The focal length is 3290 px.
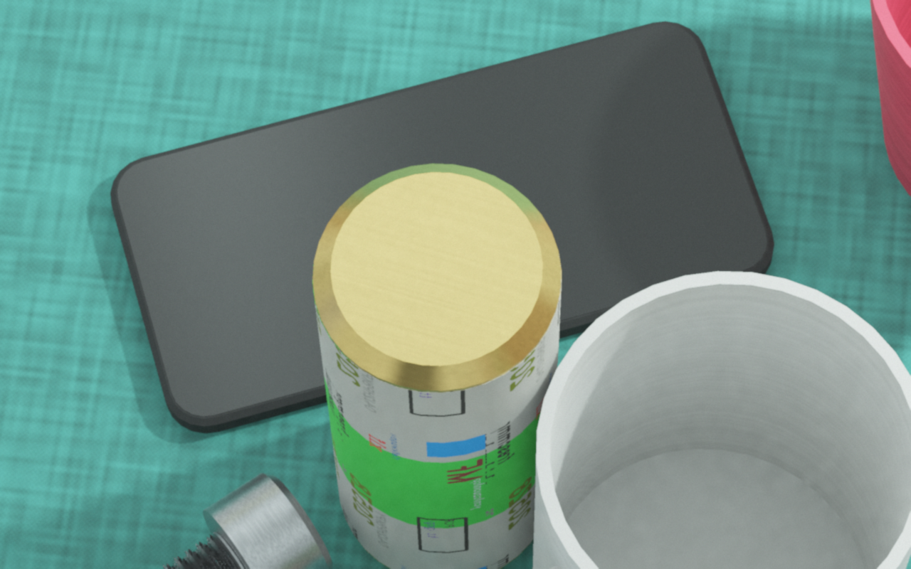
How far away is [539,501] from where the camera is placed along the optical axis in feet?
2.35

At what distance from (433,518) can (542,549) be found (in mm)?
39

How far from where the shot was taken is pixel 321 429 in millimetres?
827

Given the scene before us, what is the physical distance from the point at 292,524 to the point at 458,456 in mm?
73

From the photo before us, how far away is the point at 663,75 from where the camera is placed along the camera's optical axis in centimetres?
85.7

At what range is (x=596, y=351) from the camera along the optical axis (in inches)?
28.69

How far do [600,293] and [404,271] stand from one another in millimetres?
143

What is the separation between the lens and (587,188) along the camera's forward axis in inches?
33.24

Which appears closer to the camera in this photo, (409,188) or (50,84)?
(409,188)

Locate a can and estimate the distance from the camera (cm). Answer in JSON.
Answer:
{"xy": [438, 363], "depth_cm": 68.9}

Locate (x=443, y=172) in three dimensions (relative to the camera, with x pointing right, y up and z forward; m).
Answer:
(-0.003, 0.024, 0.707)

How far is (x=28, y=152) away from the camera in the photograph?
859mm

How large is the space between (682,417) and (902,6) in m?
0.12

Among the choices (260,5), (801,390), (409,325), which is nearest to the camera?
(409,325)

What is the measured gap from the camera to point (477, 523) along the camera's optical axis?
2.526 feet

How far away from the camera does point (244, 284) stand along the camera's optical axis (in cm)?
83.4

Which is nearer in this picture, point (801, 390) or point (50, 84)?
point (801, 390)

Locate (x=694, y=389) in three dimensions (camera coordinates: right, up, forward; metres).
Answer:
(0.057, -0.025, 0.783)
